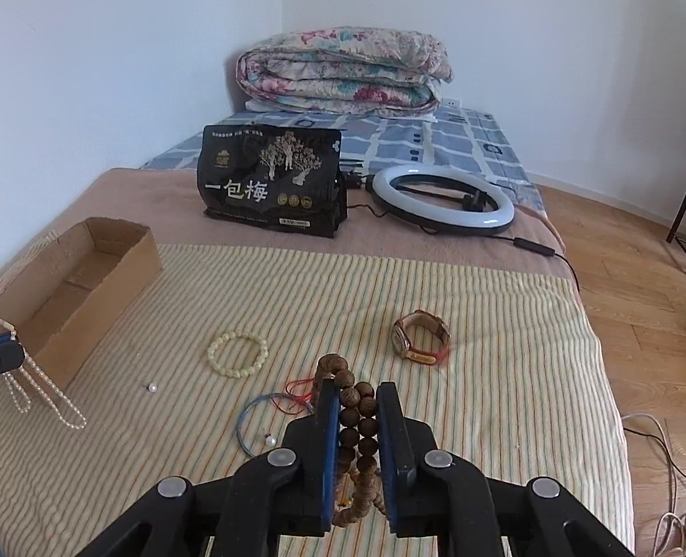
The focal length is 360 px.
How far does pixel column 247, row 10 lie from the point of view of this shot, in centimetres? 107.9 centimetres
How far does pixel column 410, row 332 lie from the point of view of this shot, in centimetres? 36.8 centimetres
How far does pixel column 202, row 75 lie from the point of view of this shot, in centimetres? 97.9 centimetres
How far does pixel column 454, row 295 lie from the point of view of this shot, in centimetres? 41.2 centimetres
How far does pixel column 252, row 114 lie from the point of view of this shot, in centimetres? 119.0 centimetres
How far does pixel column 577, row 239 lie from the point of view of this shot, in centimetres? 120.3 centimetres
